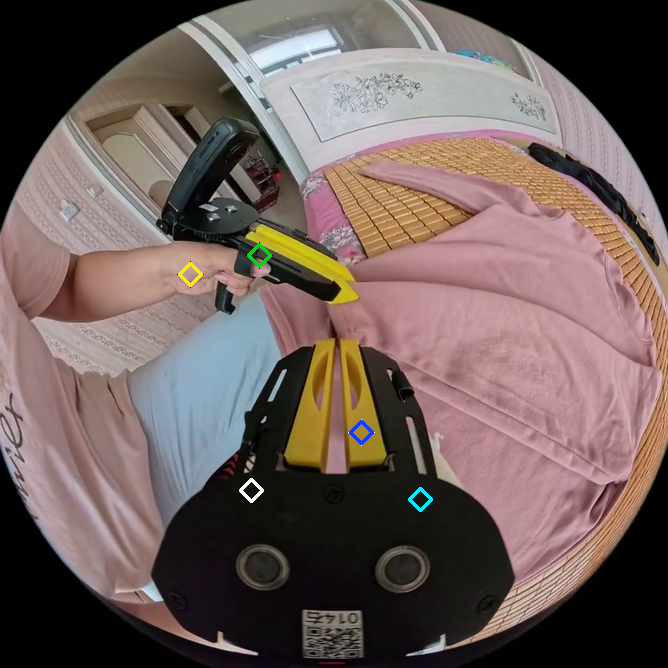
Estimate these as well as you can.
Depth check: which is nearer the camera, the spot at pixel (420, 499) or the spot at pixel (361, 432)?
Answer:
The spot at pixel (420, 499) is closer.
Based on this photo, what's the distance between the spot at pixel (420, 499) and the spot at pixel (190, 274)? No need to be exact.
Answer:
My estimate is 19cm.
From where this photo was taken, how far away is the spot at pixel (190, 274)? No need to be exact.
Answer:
13cm or so.
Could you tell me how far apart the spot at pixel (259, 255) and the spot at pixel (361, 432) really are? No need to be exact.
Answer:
They're about 13cm apart.
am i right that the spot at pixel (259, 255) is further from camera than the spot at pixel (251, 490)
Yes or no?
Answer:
yes
